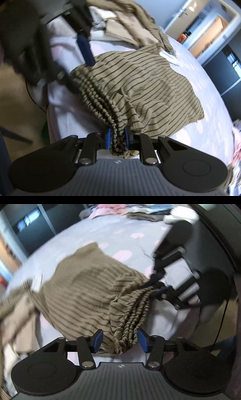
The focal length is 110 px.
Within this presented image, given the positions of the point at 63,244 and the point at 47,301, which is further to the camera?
the point at 63,244

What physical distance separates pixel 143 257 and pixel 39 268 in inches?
25.02

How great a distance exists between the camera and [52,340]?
24.4 cm

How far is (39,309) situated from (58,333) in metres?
0.118

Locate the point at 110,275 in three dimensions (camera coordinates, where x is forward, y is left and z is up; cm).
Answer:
(27.3, 2.7, 7.3)

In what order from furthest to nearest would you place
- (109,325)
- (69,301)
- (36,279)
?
(36,279) → (69,301) → (109,325)

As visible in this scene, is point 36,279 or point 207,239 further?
point 36,279

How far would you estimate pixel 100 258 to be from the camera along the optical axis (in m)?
0.349

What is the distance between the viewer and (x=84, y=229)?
778mm

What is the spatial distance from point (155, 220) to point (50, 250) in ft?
2.643

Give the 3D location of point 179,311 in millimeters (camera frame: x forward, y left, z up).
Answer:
(211, -120, -13)

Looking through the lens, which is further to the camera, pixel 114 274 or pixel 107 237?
pixel 107 237

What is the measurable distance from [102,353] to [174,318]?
0.506 feet

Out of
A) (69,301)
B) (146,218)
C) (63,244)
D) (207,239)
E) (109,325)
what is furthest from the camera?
(63,244)

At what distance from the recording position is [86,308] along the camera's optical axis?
0.742 ft

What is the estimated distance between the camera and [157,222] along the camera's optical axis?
523 millimetres

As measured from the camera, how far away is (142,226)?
0.509 m

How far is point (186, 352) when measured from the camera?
65 millimetres

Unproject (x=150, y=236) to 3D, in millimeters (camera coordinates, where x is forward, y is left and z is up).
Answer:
(416, -128, 301)

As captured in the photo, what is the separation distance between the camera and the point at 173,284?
253mm

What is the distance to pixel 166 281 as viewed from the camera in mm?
261

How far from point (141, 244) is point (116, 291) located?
266mm

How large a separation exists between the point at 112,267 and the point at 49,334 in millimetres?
247
